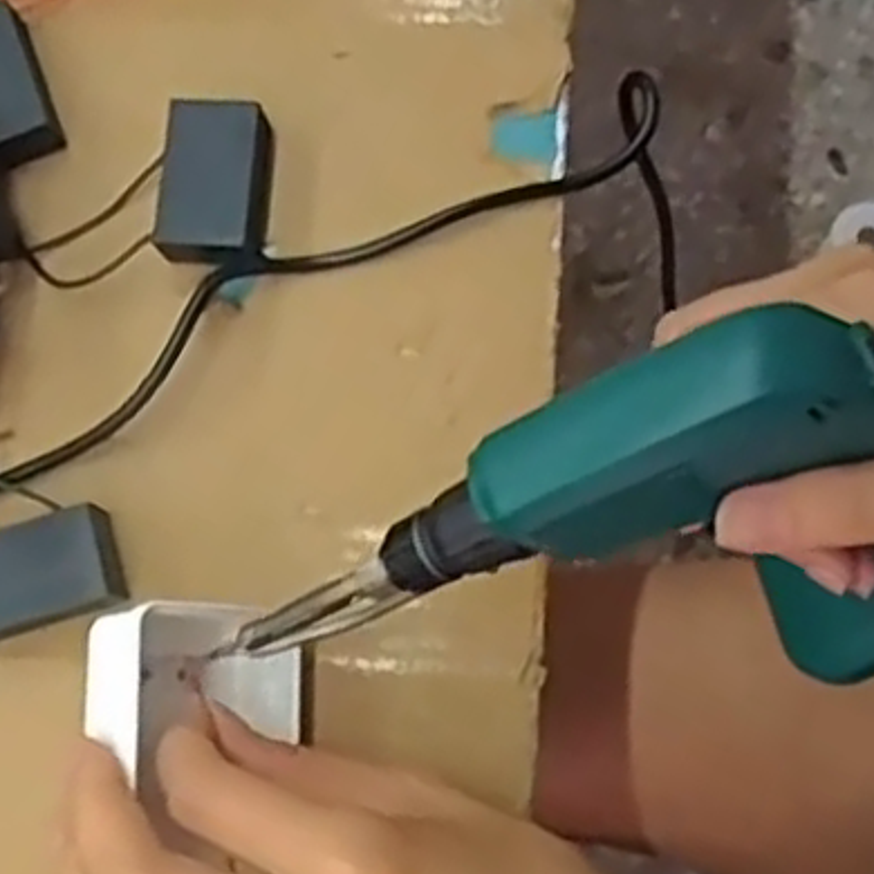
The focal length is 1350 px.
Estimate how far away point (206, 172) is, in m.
0.412
